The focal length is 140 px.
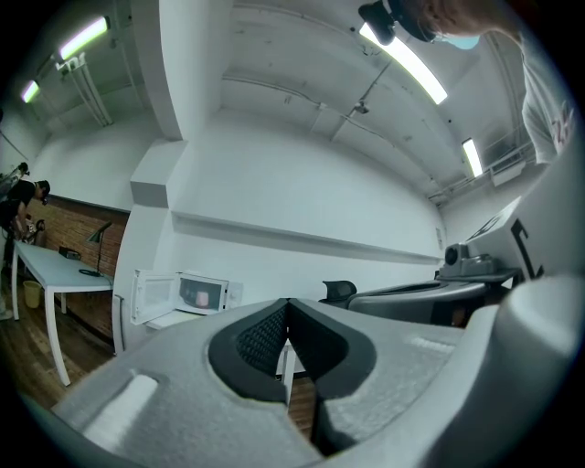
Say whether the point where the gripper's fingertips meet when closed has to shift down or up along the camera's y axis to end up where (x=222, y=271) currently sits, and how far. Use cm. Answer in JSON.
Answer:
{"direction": "down", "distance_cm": 29.5}

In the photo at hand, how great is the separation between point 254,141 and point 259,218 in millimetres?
986

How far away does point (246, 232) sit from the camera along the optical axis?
1.281 m

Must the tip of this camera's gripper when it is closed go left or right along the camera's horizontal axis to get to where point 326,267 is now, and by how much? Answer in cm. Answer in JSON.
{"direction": "right", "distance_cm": 37.7}

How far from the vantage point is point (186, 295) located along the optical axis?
0.731 meters

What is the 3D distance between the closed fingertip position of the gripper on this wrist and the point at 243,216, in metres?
1.136

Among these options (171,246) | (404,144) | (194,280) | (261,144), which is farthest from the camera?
(404,144)

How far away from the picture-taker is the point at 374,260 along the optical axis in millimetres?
1709

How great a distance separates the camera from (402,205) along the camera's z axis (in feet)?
6.919

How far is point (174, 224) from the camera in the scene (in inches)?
40.37

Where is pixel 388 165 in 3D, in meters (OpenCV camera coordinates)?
(1.945, -1.347, 2.287)

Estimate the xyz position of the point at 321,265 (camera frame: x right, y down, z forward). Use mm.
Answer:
(320, 355, 1438)

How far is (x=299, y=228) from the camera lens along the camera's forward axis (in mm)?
1287

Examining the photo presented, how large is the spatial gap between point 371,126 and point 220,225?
2534mm

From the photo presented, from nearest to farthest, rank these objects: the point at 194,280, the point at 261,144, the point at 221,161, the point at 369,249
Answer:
the point at 194,280
the point at 221,161
the point at 261,144
the point at 369,249

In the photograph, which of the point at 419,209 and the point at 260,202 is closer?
the point at 260,202

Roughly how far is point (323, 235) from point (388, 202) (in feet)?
4.829

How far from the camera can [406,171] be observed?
231.6 cm

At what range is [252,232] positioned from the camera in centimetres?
130.1

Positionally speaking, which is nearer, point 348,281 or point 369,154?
point 348,281

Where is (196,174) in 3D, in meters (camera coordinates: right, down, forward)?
(-0.906, -0.556, 1.100)

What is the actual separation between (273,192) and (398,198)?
7.440 ft

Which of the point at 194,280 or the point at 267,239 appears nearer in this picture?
the point at 194,280

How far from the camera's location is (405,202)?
2186 mm

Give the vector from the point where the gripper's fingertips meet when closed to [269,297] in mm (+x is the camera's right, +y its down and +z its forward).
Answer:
(-212, 543, 1074)

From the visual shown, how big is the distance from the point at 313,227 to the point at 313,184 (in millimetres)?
521

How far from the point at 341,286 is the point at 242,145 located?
1747 millimetres
